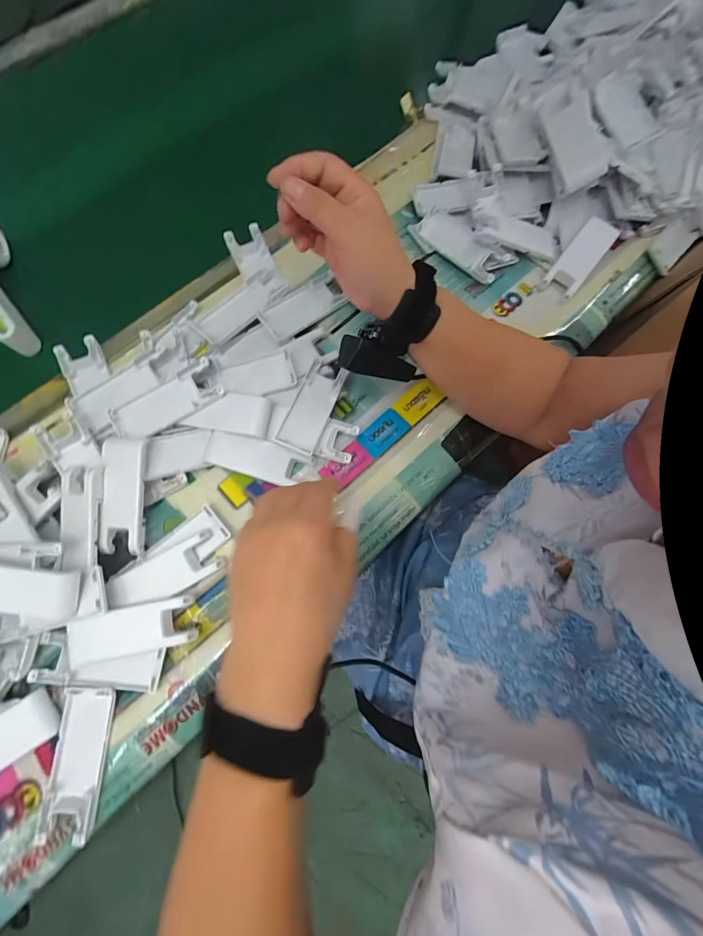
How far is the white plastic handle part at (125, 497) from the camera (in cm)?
33.8
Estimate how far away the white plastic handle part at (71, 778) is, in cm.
30.4
